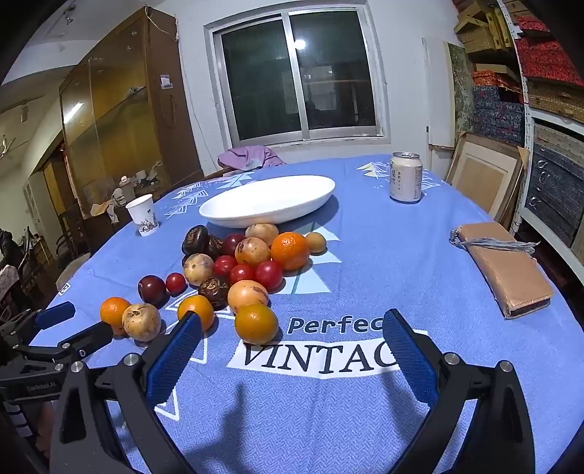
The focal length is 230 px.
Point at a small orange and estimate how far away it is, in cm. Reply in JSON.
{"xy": [256, 324], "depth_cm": 17.3}
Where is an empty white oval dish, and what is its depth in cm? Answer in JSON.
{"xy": [268, 200], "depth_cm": 46.7}
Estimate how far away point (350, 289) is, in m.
0.228
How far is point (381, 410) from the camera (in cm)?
11.5
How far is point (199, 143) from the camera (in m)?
1.452
